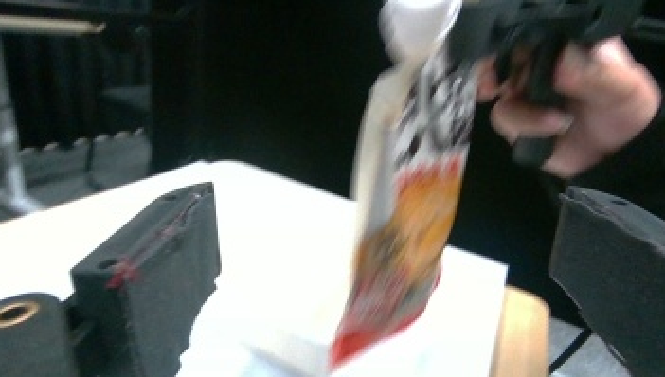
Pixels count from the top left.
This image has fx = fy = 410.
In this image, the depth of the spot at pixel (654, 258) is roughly 2.5 inches.
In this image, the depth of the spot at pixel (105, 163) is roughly 82.3 inches.
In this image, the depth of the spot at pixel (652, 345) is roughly 2.6 inches.
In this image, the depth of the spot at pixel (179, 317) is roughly 3.0 inches.
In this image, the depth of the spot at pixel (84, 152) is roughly 86.5 inches.
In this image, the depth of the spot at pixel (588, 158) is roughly 10.2 inches.
